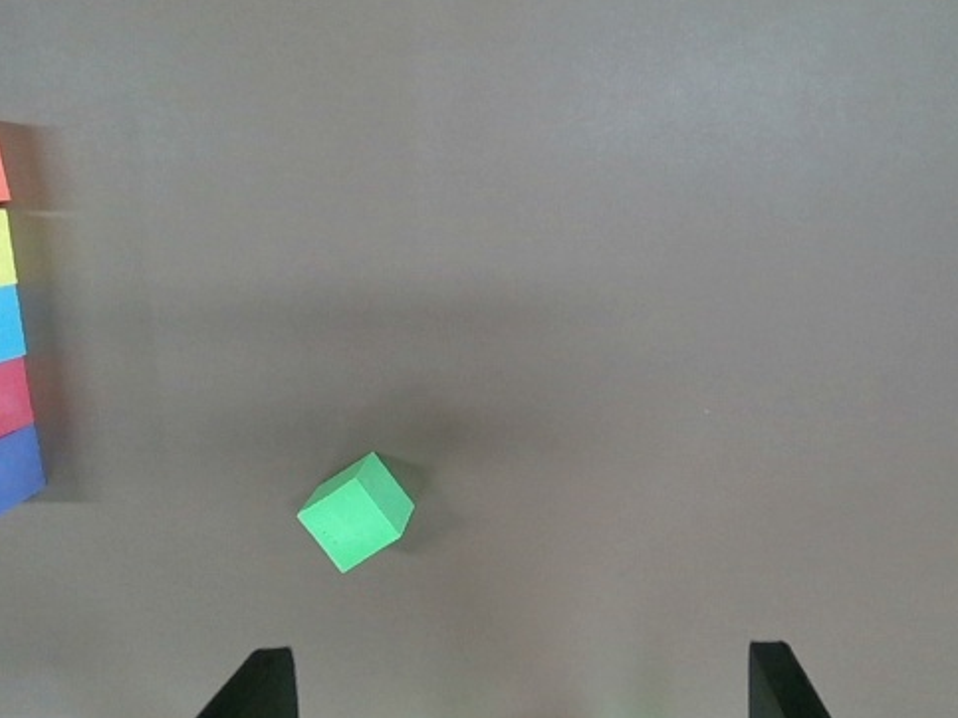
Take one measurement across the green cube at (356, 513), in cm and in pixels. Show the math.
Physical span ≈ 8.0 cm
Edge pixels: (317, 542), (399, 483)
Apparent span = sqrt((399 - 317)^2 + (542 - 483)^2) = 101 px
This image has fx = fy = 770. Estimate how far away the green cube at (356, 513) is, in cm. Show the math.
Distance = focal length * physical span / apparent span = 770 * 8.0 / 101 = 61.0 cm
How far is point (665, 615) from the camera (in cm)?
69.6
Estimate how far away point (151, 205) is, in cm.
60.4
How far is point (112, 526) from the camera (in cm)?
67.6
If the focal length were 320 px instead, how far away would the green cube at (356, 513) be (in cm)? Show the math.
Distance = focal length * physical span / apparent span = 320 * 8.0 / 101 = 25.3 cm
